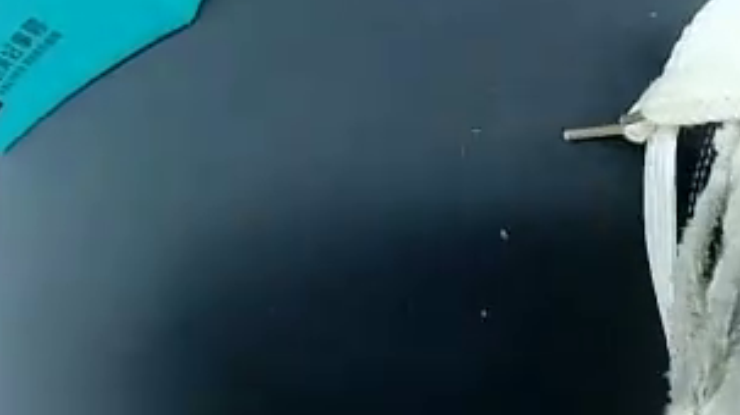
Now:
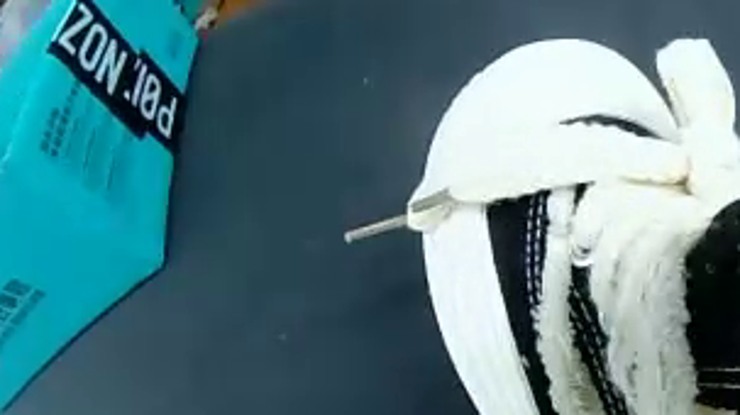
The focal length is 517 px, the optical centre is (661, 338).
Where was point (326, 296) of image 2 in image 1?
[361, 96]
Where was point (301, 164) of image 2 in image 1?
out of view
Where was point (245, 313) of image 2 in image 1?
[269, 97]
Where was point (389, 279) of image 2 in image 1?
[438, 94]
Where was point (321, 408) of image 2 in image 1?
[316, 220]
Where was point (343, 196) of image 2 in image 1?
out of view
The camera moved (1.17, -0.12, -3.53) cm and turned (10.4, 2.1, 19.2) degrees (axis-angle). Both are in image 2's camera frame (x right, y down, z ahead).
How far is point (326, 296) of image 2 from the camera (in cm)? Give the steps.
Match in image 1: (361, 96)
Lens distortion: too large to triangulate
Estimated depth ≈ 20.7 cm
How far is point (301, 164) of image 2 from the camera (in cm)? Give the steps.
Match in image 1: out of view, so can't triangulate
Estimated depth ≈ 22.1 cm
